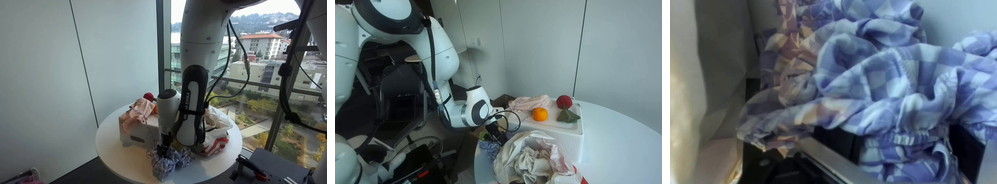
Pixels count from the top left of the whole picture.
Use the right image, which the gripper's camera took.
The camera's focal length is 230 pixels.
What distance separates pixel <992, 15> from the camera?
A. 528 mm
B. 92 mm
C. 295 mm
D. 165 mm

D.

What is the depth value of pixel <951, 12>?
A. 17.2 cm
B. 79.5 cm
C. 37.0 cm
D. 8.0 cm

A.

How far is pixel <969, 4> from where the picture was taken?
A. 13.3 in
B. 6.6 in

B.

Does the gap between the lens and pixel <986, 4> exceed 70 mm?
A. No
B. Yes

B.

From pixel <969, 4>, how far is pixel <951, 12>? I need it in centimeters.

1.3 cm

